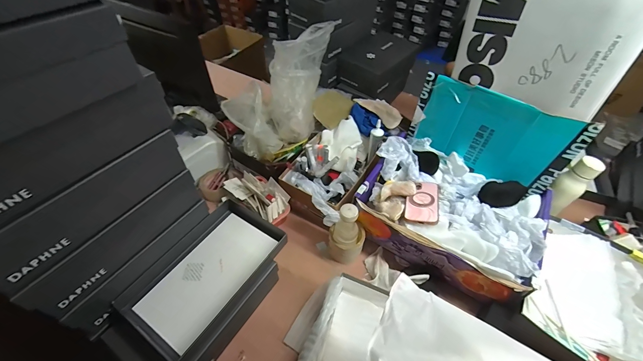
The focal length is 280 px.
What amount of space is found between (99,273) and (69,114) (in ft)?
0.954

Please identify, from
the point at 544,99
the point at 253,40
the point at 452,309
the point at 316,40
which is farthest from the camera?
the point at 253,40

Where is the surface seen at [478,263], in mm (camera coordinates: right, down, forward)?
(314, 166, 567)

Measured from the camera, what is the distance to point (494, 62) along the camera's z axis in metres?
0.596

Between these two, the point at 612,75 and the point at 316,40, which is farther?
the point at 316,40

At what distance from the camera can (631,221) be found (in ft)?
2.467

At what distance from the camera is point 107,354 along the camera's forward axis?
37.52 inches

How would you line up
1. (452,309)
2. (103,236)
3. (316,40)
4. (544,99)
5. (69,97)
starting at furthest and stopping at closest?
(316,40) > (544,99) > (103,236) > (452,309) > (69,97)

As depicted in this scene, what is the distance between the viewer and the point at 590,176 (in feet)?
2.132

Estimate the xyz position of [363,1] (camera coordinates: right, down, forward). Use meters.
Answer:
(0.147, -0.633, 1.000)

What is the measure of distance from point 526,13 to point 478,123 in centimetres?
23.6

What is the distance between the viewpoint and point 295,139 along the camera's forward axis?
2.808 ft

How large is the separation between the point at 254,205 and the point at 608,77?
785mm

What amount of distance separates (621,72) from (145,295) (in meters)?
0.974

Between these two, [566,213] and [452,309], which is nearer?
[452,309]

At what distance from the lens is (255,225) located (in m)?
0.647

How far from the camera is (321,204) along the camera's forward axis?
69.6cm

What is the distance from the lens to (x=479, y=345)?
0.325 meters

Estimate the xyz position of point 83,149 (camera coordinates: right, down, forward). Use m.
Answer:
(-0.317, -0.041, 0.377)

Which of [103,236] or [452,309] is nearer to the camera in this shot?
[452,309]

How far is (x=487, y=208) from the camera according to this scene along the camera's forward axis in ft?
2.086

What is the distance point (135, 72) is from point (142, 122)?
7.7 cm

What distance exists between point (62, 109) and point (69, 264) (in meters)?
0.247
